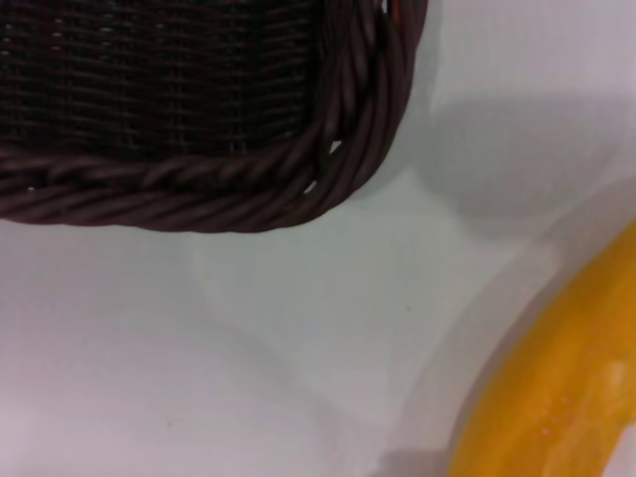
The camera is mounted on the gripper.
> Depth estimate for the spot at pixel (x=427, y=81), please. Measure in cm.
Roughly 26 centimeters.
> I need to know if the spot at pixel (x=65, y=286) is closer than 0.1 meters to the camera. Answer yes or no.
No.
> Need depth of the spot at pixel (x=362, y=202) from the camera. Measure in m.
Roughly 0.27 meters.
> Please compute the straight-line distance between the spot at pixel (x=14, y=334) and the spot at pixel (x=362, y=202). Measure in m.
Roughly 0.18 meters.
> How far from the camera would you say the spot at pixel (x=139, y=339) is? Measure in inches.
Roughly 11 inches.
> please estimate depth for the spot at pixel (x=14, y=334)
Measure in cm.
Roughly 30 centimeters.
